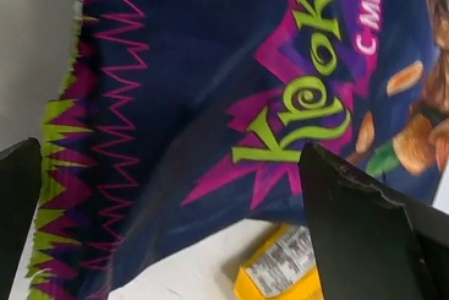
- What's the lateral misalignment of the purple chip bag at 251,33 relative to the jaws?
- 1.0 inches right
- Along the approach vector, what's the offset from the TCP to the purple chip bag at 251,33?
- 1.0 inches
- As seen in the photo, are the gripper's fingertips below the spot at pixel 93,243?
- no
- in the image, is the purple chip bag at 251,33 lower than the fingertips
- no
